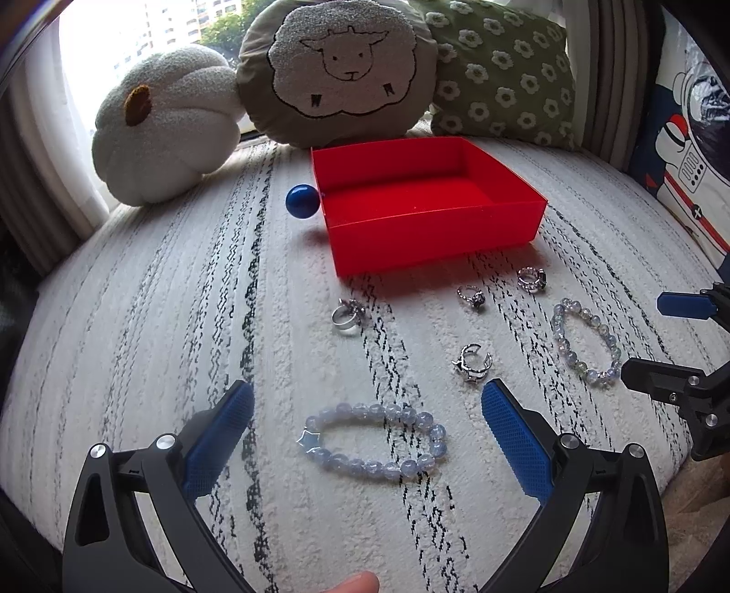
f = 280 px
**Please tell me the depth of the small glossy blue ball as seen from the camera.
a. 24 centimeters b. 44 centimeters**
a. 24 centimeters

**I'd like to know the width of the small glossy blue ball. I need it in cm. Roughly is fine.**
3 centimeters.

